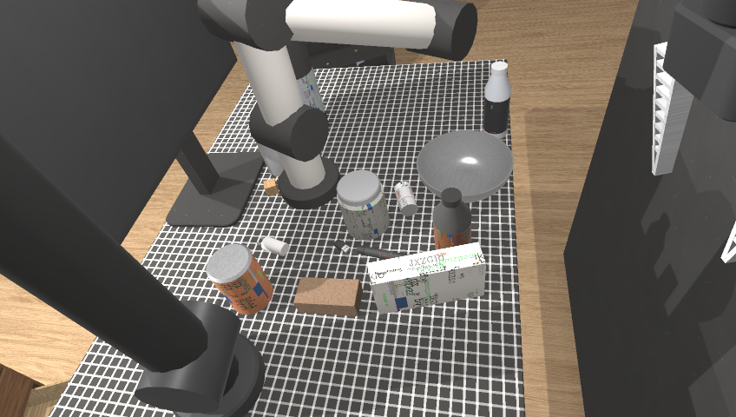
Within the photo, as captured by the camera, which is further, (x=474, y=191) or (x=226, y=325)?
(x=474, y=191)

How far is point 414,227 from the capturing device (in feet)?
2.606

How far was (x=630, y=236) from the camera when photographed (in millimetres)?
967

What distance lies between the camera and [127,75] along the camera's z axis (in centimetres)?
68.8

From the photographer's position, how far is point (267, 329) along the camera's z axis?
70.6 cm

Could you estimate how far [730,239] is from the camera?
0.881ft

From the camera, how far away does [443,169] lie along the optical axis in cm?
86.8

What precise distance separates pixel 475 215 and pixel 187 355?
51.9 centimetres

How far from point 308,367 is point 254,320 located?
132 millimetres

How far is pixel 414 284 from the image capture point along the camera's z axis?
0.634 meters

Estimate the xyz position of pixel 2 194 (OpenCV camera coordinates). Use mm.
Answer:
(-272, -11, 320)

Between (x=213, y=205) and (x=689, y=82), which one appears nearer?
(x=689, y=82)

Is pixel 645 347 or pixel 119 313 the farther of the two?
pixel 645 347

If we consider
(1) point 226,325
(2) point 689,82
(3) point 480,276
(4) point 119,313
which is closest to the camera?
(2) point 689,82

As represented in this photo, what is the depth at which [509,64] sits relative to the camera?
8.423 ft

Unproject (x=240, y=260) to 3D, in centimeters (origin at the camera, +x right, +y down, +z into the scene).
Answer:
(-19.7, 8.0, 66.8)

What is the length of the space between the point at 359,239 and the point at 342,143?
28.9cm

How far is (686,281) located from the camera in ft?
2.324

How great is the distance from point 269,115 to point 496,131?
46.4 centimetres

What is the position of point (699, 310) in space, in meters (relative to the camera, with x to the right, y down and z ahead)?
(0.513, 0.158, 0.668)

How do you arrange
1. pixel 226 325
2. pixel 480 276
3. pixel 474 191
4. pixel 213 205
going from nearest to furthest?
pixel 226 325 < pixel 480 276 < pixel 474 191 < pixel 213 205

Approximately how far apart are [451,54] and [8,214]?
66.0 cm

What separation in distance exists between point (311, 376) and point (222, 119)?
2.352 m
